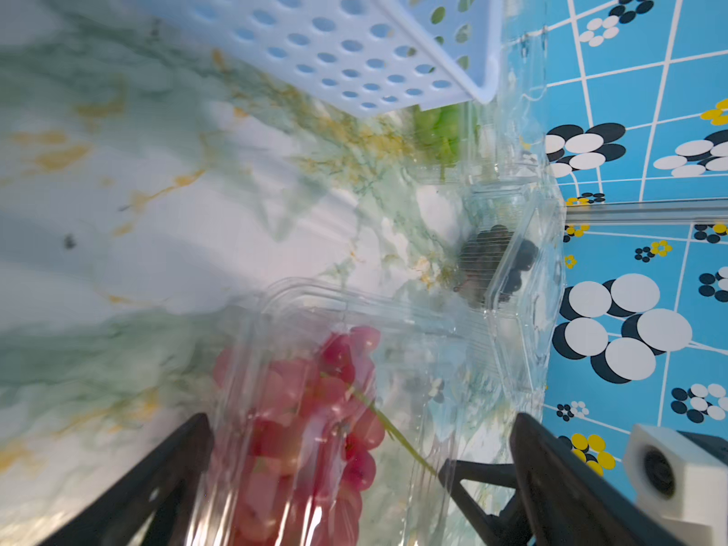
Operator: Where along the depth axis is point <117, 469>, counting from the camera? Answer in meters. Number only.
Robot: 0.119
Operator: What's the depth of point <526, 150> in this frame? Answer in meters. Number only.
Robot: 0.477
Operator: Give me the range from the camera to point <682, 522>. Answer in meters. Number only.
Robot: 0.156
